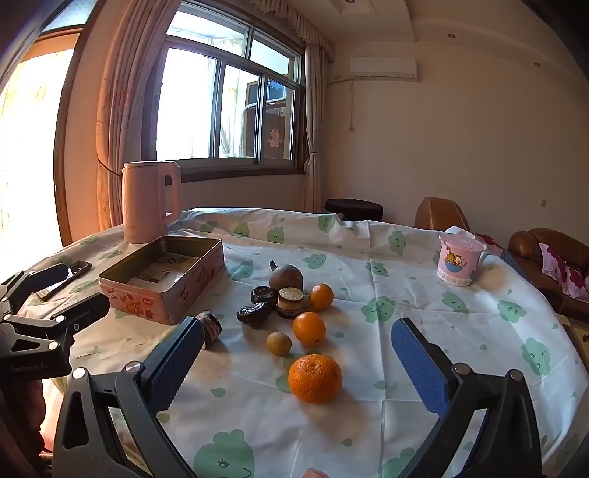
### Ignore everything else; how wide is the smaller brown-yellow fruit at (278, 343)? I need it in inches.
1

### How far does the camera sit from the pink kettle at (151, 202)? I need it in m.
0.49

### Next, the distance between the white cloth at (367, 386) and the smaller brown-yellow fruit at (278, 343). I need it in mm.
99

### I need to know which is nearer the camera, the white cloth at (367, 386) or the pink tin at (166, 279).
white cloth

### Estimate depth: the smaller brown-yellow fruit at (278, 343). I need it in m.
0.21

